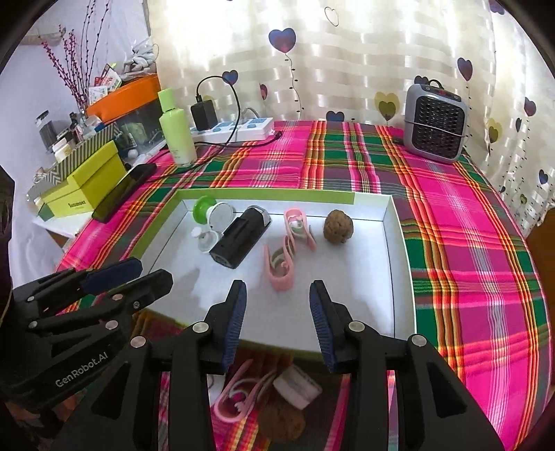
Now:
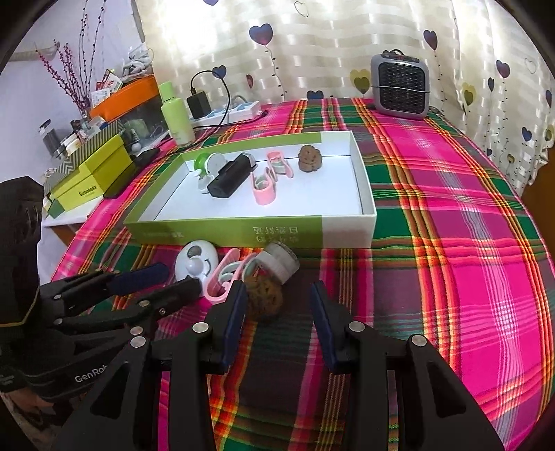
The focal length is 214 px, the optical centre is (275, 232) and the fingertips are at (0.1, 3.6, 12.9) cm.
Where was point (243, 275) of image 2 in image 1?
[259, 397]
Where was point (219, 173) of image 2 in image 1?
[225, 235]
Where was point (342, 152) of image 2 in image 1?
[375, 216]
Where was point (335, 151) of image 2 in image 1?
[367, 214]
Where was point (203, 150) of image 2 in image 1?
[206, 191]
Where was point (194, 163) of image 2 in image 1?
[194, 207]
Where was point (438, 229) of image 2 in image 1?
[462, 332]
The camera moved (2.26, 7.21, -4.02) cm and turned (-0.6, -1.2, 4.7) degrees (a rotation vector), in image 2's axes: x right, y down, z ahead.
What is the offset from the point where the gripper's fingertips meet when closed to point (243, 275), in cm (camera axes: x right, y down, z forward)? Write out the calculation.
Match in image 1: (259, 397)
Lens distortion: too large to triangulate
Estimated depth ≈ 14.3 cm
Right of the camera = (x − centre x) × depth / focal length = (243 − 275) × 14.3 / 214 = -2.1 cm
Down from the camera = (y − centre y) × depth / focal length = (275 − 232) × 14.3 / 214 = 2.9 cm
Offset = (right, down, depth) − fingertips = (-2.1, 2.9, 14.3) − (0.1, 3.6, 12.9) = (-2.2, -0.7, 1.4) cm
Between the fingers? no
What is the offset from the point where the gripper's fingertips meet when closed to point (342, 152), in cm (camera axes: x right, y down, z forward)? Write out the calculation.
Match in image 1: (375, 216)
Lens distortion: too large to triangulate
Estimated depth ≈ 24.0 cm
Right of the camera ≈ 8.2 cm
Down from the camera ≈ -9.9 cm
Offset = (right, down, depth) − fingertips = (8.2, -9.9, 24.0) − (0.1, 3.6, 12.9) = (8.1, -13.5, 11.1) cm
Between the fingers? no
